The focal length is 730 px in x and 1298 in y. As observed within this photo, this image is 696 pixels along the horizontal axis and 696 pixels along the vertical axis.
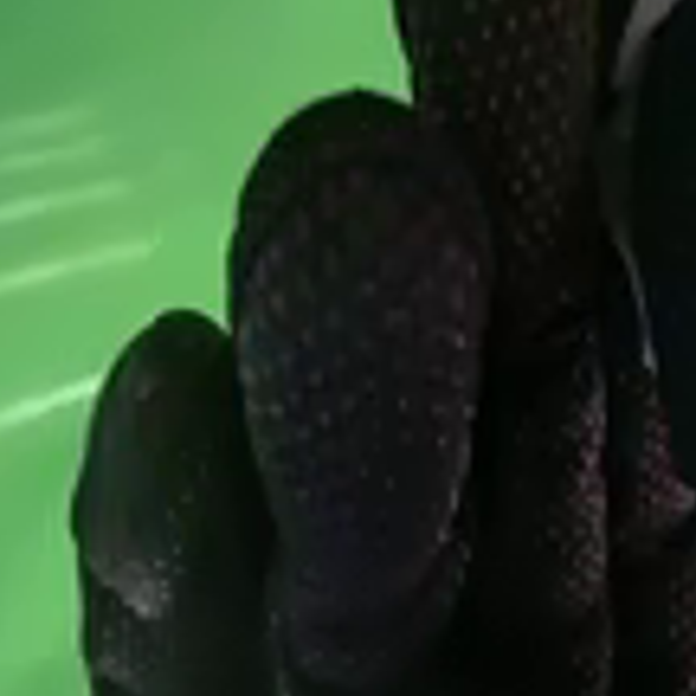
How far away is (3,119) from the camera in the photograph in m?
1.062

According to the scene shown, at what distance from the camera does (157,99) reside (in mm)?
1125

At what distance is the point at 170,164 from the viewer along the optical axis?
3.780 ft

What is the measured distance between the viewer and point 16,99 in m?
1.063

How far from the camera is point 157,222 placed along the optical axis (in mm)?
1163

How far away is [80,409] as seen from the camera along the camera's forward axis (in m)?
1.182

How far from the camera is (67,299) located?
3.744ft

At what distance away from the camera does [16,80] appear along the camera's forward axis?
1058 millimetres
